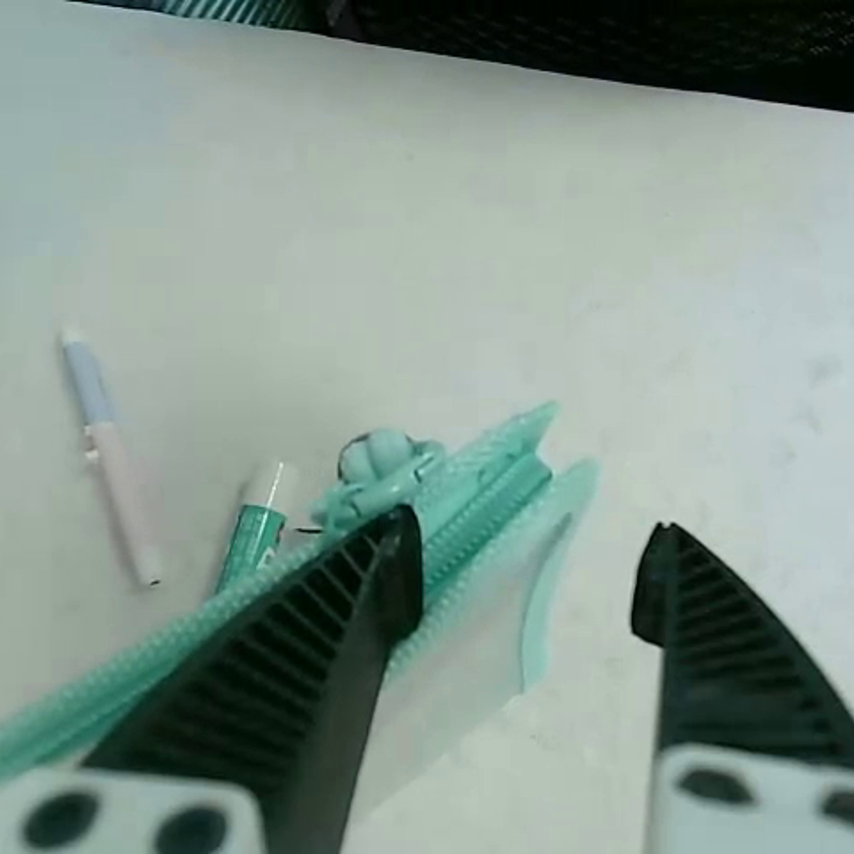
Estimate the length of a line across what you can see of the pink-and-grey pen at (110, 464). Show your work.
True size ≈ 10.0 cm
Edges: (69, 337), (150, 586)
Size in pixels = sqrt((150 - 69)^2 + (586 - 337)^2) = 262 px
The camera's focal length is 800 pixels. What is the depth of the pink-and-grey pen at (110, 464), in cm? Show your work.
Depth = focal length * true size / size in pixels = 800 * 10.0 / 262 = 30.5 cm
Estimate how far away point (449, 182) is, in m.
0.31
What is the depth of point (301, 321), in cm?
30.5
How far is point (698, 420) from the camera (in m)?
0.29
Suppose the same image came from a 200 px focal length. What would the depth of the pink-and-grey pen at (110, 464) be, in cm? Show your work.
Depth = focal length * true size / size in pixels = 200 * 10.0 / 262 = 7.6 cm
